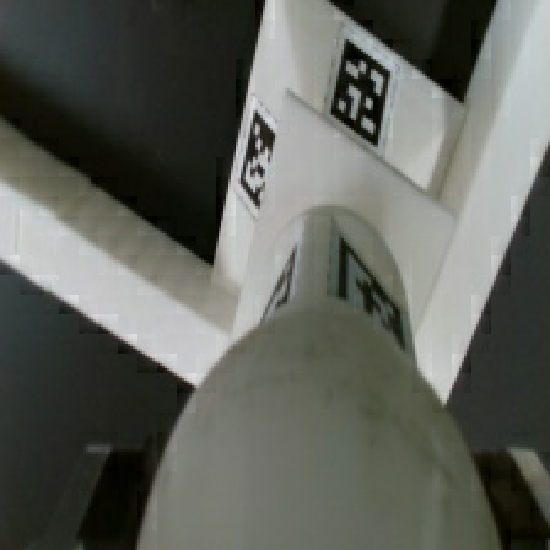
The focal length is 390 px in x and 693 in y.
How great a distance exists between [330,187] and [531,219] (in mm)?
117

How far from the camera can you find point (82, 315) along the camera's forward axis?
212 millimetres

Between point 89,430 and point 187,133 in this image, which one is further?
point 89,430

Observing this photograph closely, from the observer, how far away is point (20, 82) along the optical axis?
185 millimetres

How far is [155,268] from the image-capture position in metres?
0.176

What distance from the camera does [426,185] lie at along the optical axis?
0.161 meters

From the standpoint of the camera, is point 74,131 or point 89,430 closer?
point 74,131

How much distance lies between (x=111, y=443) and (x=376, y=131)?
180 mm

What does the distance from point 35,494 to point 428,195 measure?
0.254m

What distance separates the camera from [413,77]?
0.158 meters

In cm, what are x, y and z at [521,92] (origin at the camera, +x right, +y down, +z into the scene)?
(8.5, -3.5, 13.6)

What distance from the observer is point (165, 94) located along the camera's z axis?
0.590 ft

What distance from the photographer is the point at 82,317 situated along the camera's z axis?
21.2 cm

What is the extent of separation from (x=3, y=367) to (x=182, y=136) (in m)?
0.138

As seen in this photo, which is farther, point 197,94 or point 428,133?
point 197,94

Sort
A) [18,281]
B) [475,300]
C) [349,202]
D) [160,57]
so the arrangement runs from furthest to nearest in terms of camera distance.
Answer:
[18,281] → [160,57] → [475,300] → [349,202]

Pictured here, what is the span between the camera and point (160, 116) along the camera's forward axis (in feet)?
0.598

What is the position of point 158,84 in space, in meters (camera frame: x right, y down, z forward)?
(-0.056, -0.048, 0.179)

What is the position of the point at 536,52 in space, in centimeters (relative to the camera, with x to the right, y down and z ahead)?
(8.8, -4.2, 13.3)

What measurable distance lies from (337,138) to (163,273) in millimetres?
97

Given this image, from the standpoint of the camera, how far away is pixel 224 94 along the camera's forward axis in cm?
17.8

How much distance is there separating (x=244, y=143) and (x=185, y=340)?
0.056m

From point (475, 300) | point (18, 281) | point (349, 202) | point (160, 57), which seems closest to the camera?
point (349, 202)
